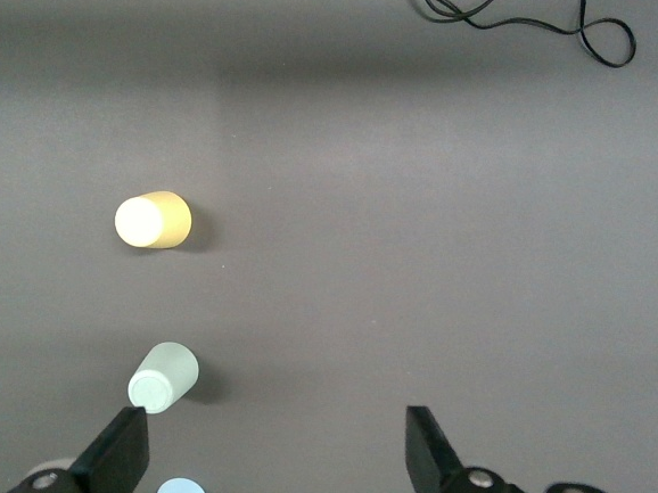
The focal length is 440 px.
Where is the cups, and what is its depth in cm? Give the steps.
Position in the image: (165, 378)
Edges: (141, 364), (185, 393)
Apparent span = sqrt((185 - 141)^2 + (393 - 364)^2) = 53 px
Physical span ≈ 6.6 cm
Depth = focal length * physical span / apparent span = 440 * 6.6 / 53 = 54.8 cm
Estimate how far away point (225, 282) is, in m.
0.597
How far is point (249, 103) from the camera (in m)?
0.563
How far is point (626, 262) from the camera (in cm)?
57.7
